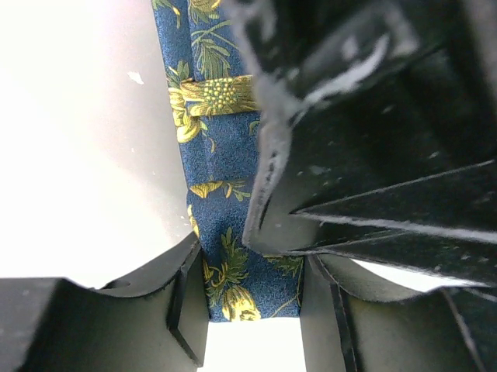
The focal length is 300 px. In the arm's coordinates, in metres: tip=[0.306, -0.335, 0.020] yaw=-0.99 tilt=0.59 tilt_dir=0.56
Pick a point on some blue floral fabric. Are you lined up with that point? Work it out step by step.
Blue floral fabric: at (251, 286)
Where the gripper would land: (254, 225)
Offset right in the picture ≈ -0.001 m
Offset up in the picture ≈ -0.011 m
Picture right, in the arm's axes = (cos(yaw), sin(yaw)) = (cos(-0.99), sin(-0.99)) = (0.549, -0.836)
Picture up, in the arm's axes = (-sin(yaw), cos(yaw)) = (0.836, 0.549)
Move = offset right × picture right + offset up × picture up = -0.001 × (0.549, -0.836) + (-0.011) × (0.836, 0.549) = (-0.010, -0.005) m
Target = tip + move = (0.306, -0.335) + (-0.010, -0.005) = (0.296, -0.340) m
Distance to move = √((-0.010)² + (-0.005)²) = 0.011 m
Lined up (within 0.02 m)? 0.011 < 0.02, so yes
